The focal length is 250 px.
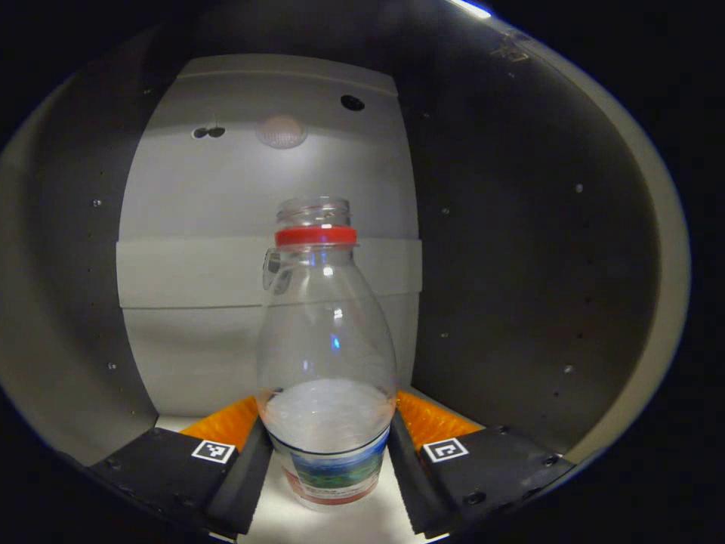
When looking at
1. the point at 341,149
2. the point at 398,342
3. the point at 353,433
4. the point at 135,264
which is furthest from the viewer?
the point at 398,342

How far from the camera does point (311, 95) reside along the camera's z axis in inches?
9.38

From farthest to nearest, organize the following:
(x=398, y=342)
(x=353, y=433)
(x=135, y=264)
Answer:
(x=398, y=342) → (x=135, y=264) → (x=353, y=433)

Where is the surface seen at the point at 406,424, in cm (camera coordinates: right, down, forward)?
(2.4, 8.2, 9.3)

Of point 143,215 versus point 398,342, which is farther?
point 398,342

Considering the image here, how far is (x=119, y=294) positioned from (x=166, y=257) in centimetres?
7.3

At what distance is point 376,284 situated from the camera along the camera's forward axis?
0.269 meters

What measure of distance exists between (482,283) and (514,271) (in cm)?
4.1

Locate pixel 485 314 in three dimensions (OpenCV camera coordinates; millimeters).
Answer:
(125, 47, 216)

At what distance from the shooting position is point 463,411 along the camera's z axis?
223 mm

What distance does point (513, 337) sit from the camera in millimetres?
183

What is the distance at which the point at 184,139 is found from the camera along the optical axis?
0.172 meters

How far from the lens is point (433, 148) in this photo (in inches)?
10.32

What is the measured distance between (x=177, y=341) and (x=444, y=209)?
1.085 ft

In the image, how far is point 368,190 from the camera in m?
0.269

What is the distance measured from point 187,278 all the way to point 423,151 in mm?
325

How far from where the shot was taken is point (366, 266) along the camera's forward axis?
26.2 centimetres

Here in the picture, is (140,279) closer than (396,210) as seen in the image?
Yes

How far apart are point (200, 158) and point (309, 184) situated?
0.412 ft

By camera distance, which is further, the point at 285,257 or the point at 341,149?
the point at 341,149

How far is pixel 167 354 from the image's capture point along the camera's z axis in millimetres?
171

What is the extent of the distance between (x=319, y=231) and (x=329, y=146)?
0.732ft

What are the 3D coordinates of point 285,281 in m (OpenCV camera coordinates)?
(-0.029, 0.004, 0.087)
